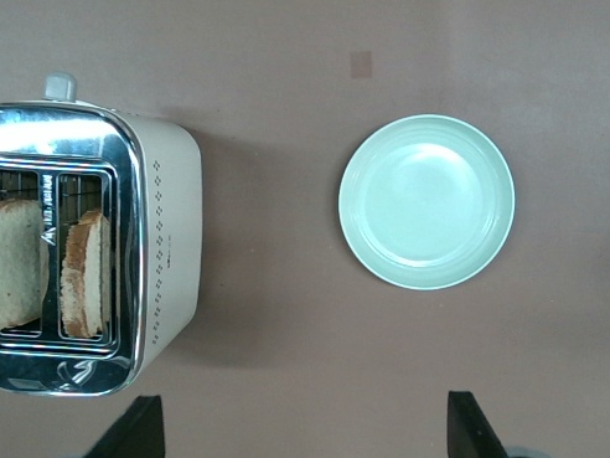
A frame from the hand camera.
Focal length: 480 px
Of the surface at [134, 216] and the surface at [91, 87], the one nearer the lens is the surface at [134, 216].
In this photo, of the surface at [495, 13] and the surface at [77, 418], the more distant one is the surface at [77, 418].
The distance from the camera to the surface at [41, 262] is 16.2 in.
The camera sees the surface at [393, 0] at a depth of 20.8 in.
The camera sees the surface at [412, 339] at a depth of 22.9 in.
